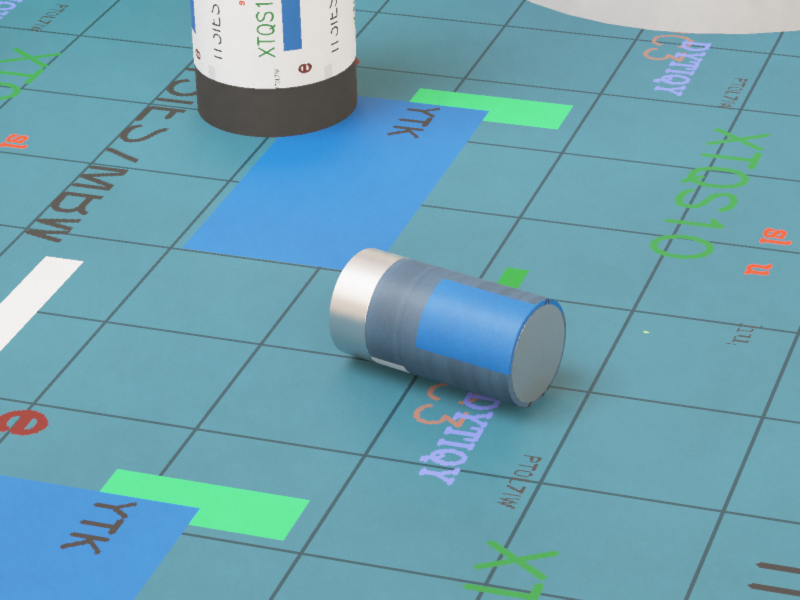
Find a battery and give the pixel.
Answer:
(448,326)

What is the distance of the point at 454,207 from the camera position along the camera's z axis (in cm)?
71.9

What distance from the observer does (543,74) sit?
31.24 inches

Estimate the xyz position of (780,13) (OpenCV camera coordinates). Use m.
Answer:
(0.114, -0.086, 0.814)

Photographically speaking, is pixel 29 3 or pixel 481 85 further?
pixel 29 3

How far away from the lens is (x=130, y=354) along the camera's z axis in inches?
25.73

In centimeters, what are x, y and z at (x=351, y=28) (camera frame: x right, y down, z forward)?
(-1.4, -7.6, 76.3)

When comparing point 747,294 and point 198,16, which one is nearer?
point 747,294

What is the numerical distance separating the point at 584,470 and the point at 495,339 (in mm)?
37

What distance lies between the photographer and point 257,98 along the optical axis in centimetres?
75.5

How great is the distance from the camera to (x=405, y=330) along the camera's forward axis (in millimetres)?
626

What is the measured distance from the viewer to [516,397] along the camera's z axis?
2.030 feet

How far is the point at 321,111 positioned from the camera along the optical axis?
0.761 meters

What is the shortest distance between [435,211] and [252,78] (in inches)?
2.85

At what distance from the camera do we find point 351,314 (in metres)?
0.633

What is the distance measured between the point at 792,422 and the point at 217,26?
218mm

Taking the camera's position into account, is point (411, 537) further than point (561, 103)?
No

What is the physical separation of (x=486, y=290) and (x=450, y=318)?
0.011m
